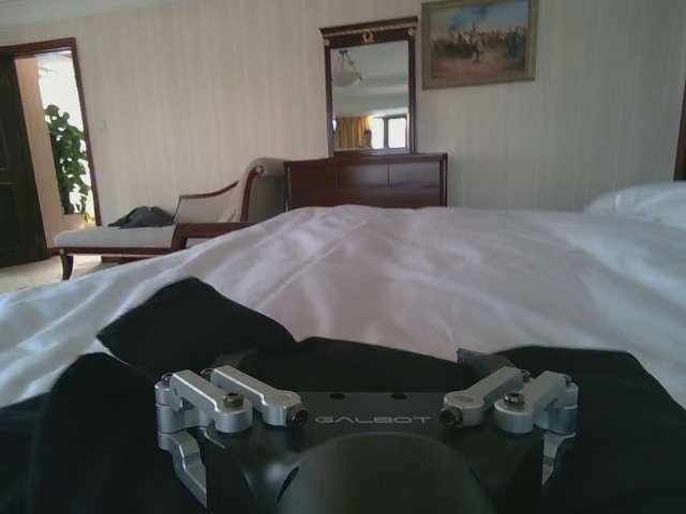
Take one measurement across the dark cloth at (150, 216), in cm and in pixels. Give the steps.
Physical span ~ 43.5 cm
Opposite edges: (119, 218), (170, 215)
Span in the image = sqrt((170 - 119)**2 + (218 - 215)**2) = 51 px
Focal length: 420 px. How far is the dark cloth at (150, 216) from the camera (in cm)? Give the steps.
Depth = focal length * physical span / span in the image = 420 * 43.5 / 51 = 358.2 cm
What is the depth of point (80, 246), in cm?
333.8
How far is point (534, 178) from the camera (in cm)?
316.9
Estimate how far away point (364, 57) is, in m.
3.225
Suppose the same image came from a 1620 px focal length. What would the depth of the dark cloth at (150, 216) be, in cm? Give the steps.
Depth = focal length * physical span / span in the image = 1620 * 43.5 / 51 = 1381.8 cm
